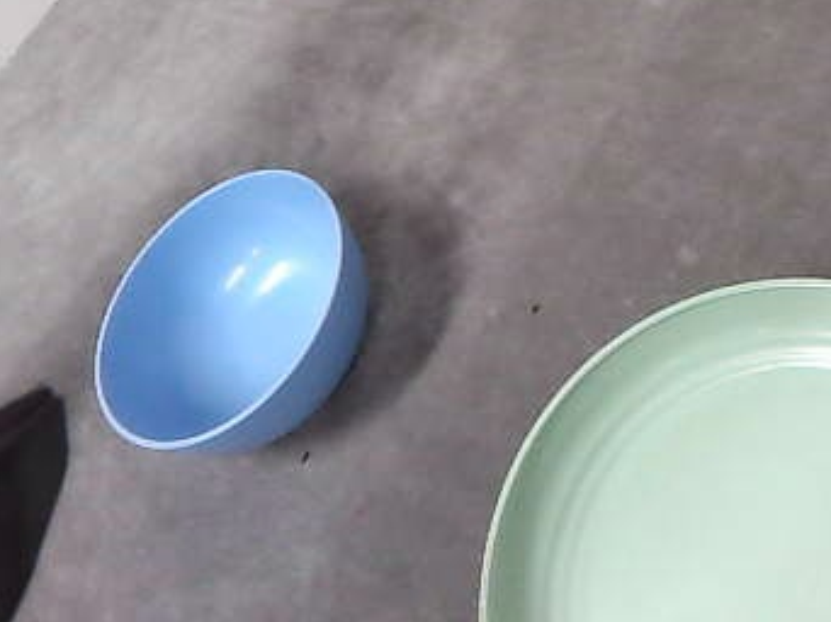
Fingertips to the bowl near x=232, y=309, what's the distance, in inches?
I'd put it at 16.8 in.
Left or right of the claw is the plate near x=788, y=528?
It's right for the plate near x=788, y=528.
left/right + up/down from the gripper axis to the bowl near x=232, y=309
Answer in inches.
To center the bowl near x=232, y=309 on the tool axis, the gripper moves 4.5 in to the left and 7.5 in down.
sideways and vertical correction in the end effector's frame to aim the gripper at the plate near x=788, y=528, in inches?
It's 4.1 in to the right and 6.7 in down.
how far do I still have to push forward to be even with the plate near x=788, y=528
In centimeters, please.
Estimated 18.5 cm.
